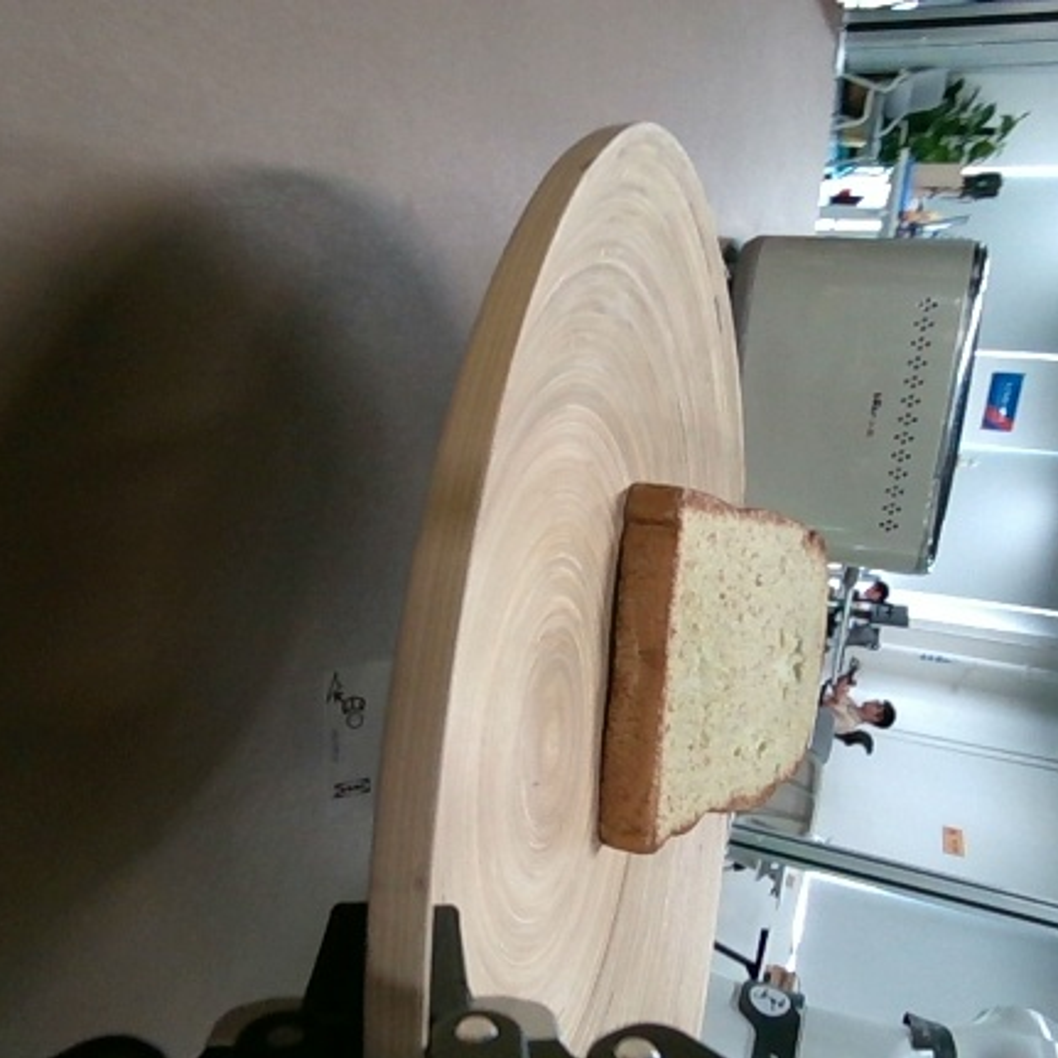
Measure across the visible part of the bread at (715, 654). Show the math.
Physical size: about 9.5 cm
Opposite edges: (702, 812), (729, 507)
Size in pixels = sqrt((729 - 702)^2 + (812 - 507)^2) = 306 px
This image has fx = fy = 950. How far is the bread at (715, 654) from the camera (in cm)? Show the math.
Distance from the camera = focal length * physical size / size in pixels = 950 * 9.5 / 306 = 29.5 cm
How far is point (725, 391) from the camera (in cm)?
31.8
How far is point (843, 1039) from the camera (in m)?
0.85
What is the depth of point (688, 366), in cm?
28.6
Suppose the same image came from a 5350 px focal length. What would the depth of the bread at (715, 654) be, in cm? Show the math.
Distance from the camera = focal length * physical size / size in pixels = 5350 * 9.5 / 306 = 166.1 cm
